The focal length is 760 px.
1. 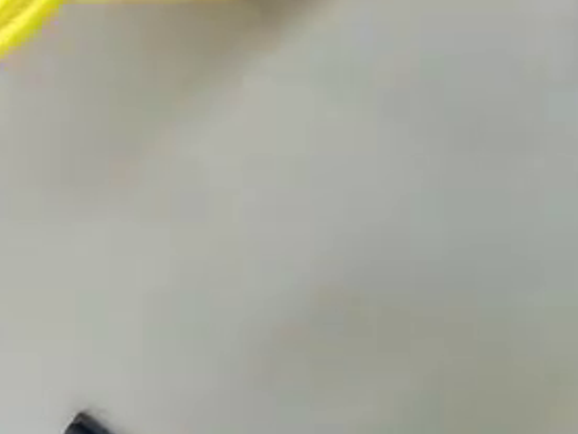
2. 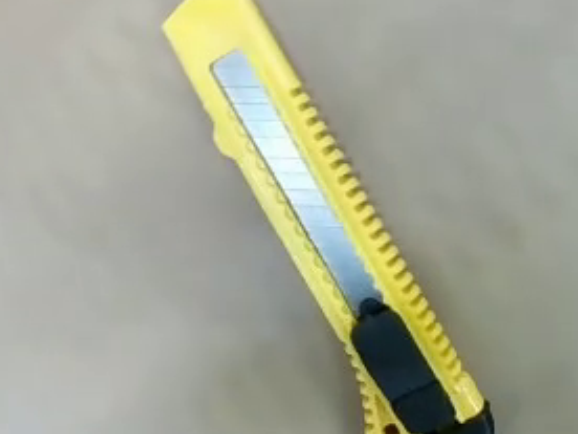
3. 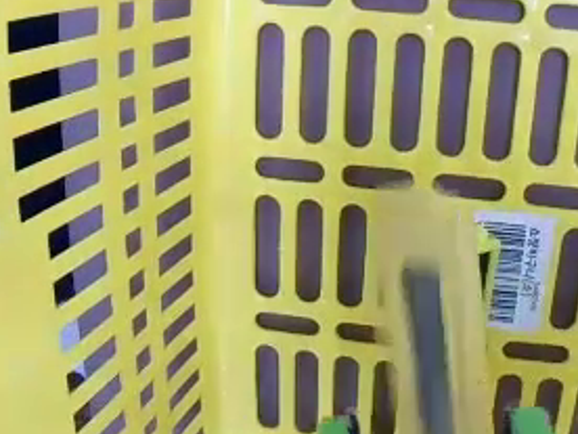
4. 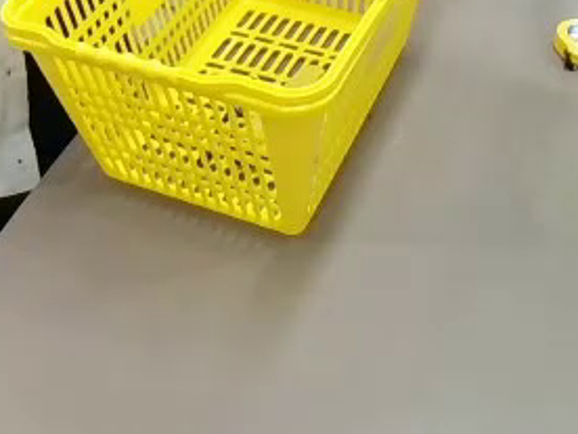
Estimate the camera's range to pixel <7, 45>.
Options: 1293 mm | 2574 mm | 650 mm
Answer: 650 mm
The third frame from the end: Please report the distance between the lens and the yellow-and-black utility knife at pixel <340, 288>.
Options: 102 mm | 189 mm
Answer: 189 mm
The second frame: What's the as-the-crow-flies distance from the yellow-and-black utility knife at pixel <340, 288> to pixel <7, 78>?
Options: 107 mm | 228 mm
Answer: 107 mm
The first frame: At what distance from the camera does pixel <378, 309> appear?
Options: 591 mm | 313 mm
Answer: 313 mm
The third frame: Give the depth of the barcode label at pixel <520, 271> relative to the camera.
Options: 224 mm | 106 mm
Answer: 224 mm
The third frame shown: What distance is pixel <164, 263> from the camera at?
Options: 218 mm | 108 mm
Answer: 218 mm
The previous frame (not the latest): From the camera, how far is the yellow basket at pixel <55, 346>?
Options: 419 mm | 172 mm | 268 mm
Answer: 172 mm
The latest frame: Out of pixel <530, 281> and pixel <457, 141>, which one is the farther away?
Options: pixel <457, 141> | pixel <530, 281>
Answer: pixel <457, 141>
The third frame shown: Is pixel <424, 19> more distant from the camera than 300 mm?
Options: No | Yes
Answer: No
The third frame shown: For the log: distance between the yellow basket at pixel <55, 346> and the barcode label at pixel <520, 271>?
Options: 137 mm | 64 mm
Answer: 137 mm
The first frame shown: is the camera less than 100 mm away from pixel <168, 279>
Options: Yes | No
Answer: No
